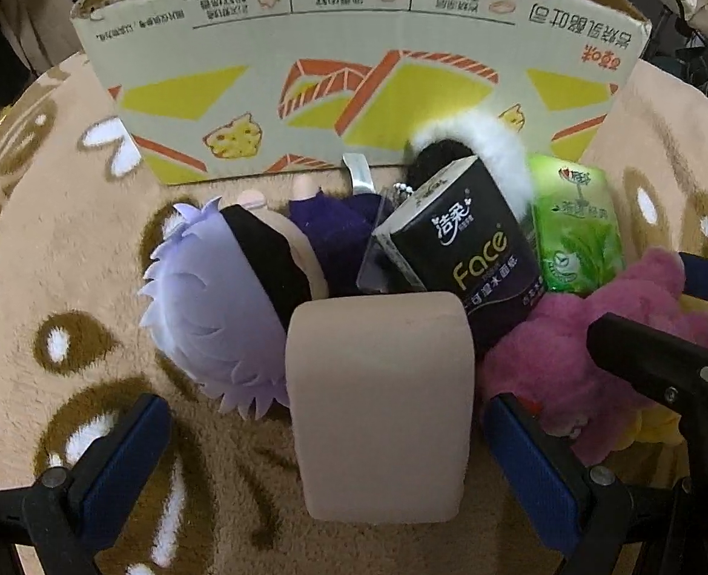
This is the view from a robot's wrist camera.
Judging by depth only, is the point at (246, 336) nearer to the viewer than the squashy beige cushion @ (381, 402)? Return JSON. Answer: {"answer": false}
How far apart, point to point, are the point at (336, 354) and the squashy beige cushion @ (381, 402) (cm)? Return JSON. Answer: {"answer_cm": 1.8}
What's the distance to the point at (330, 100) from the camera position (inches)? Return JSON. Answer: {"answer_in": 5.6}
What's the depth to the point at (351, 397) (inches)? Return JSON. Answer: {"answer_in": 3.8}
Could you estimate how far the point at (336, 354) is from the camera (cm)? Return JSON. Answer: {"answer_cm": 9.5}
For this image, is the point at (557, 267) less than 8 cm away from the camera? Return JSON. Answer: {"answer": false}
